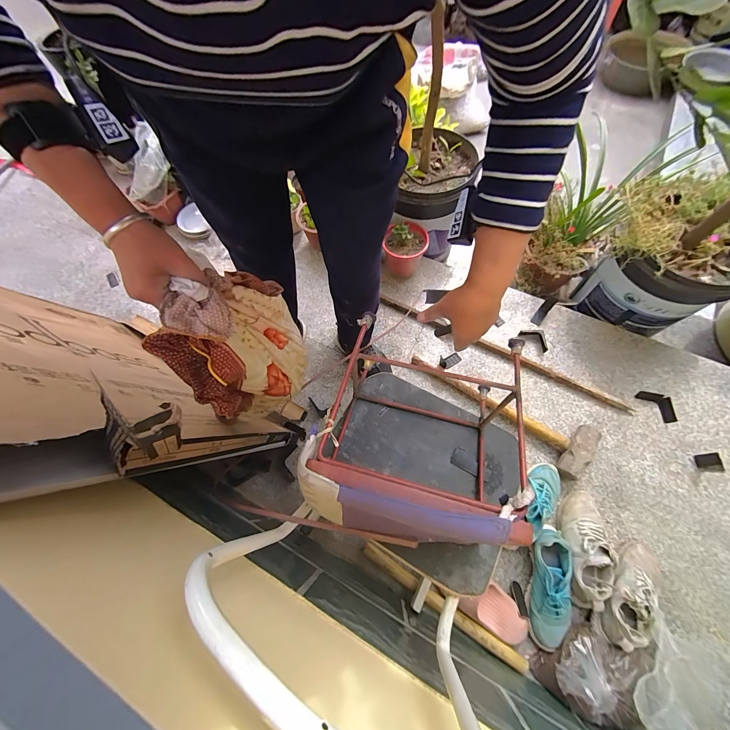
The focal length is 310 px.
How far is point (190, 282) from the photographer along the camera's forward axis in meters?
0.374

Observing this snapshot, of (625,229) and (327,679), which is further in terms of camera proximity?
(625,229)

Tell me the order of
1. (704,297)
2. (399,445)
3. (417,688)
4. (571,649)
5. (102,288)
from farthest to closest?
(102,288) → (704,297) → (571,649) → (399,445) → (417,688)

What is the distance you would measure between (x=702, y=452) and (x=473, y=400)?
0.662m

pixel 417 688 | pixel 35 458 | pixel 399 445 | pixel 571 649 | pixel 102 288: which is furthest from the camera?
pixel 102 288

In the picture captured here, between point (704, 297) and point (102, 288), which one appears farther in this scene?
point (102, 288)

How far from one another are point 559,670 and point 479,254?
35.81 inches

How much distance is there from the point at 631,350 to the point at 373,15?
4.210 feet

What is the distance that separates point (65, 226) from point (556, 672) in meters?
2.440

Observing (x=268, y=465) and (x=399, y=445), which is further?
(x=268, y=465)

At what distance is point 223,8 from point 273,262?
1.584 feet

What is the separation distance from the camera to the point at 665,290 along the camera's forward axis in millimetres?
884

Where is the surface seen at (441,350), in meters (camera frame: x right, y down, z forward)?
(0.269, -0.052, 1.088)

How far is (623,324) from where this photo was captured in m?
1.084

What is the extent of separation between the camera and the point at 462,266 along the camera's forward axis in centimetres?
136.3

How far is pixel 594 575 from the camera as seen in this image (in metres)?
0.760

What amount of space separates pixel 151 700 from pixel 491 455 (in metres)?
0.552

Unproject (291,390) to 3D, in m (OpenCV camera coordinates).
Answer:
(-0.144, 0.050, 0.600)

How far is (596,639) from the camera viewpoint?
2.333 feet

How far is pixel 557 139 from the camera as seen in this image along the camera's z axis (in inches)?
12.68

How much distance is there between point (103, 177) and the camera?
1.086ft

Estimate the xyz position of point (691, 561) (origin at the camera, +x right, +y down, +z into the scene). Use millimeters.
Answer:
(866, 520, 819)

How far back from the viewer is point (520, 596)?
2.571 feet
